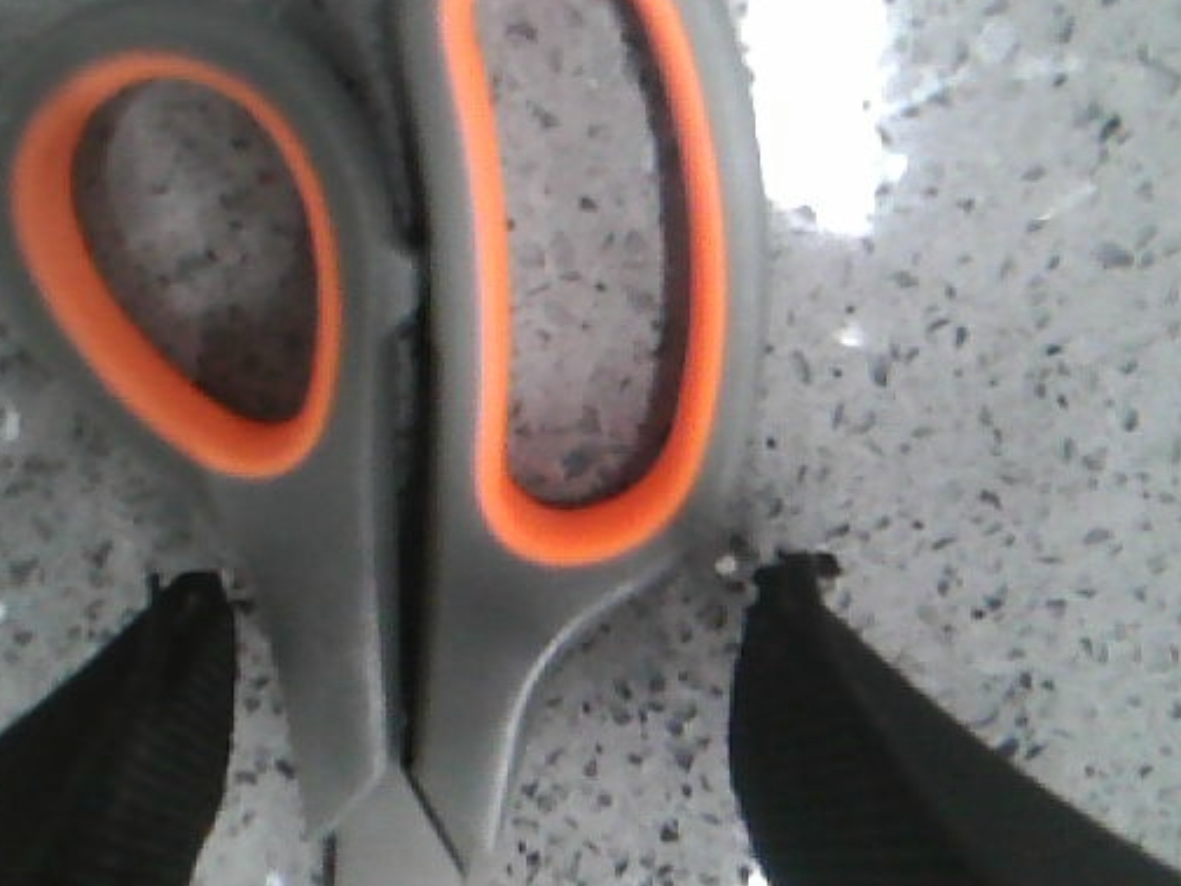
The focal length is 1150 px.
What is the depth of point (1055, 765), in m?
0.139
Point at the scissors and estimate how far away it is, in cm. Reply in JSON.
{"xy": [408, 683], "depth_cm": 13.1}
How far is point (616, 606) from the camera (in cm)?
12.4
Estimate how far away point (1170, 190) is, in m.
0.121
